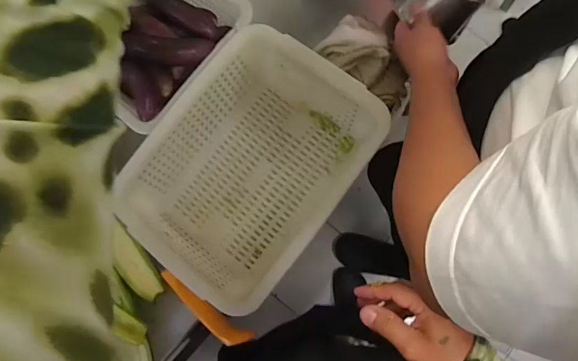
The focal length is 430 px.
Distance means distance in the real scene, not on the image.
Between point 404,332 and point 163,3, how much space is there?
22.52 inches

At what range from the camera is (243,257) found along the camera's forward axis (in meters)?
0.580

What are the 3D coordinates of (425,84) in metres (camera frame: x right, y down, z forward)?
(0.152, -0.106, 0.455)

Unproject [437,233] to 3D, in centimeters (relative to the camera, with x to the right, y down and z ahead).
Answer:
(9.0, 3.4, 25.4)

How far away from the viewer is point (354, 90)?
1.715 feet

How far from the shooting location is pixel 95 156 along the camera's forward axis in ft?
0.480

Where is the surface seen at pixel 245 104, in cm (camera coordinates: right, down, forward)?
(-6.3, -10.9, 62.0)

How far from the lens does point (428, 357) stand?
36.1 centimetres

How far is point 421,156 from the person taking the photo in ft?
1.306

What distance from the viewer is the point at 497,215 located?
0.678 feet

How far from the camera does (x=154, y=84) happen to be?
0.561 metres

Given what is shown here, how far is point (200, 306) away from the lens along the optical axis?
522mm

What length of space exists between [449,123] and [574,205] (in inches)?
10.63

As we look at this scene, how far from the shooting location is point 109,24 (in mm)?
156
